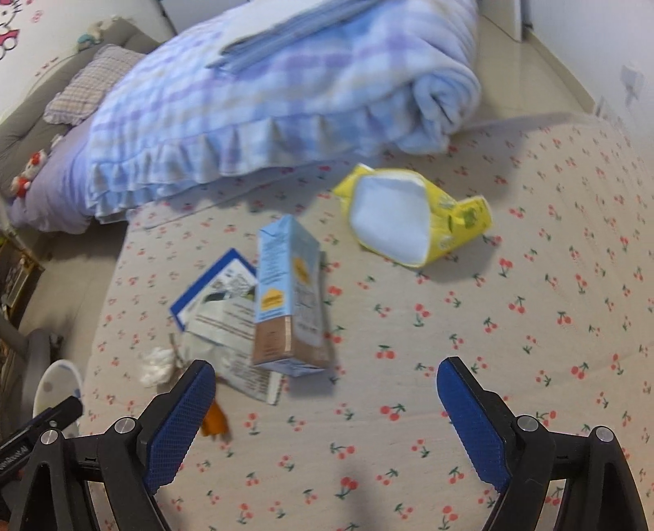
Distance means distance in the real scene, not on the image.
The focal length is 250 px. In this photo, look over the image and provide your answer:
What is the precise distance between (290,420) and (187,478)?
0.392ft

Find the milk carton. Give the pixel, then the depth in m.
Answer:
[286,293], 0.195 m

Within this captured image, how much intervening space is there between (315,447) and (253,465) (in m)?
0.055

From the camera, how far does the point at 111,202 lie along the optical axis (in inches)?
15.61

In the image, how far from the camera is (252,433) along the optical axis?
19.8 centimetres

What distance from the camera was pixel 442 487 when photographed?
0.473 ft

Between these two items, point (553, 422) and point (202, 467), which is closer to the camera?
point (553, 422)

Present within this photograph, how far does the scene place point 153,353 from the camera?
0.801 feet

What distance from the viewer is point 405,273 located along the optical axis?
232 millimetres

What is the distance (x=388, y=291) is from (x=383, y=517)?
0.178 meters

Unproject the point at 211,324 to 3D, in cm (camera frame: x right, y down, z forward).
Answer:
(-9.3, 4.3, 21.9)

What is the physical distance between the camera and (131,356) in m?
0.261

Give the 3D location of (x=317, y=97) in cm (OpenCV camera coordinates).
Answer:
(-0.8, -16.0, 23.2)

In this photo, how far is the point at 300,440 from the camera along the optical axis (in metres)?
0.188

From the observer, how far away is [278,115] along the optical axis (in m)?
0.246

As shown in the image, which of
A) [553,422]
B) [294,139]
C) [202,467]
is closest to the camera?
[553,422]

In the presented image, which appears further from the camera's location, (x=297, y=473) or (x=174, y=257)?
(x=174, y=257)

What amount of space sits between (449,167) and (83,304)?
1.321 m
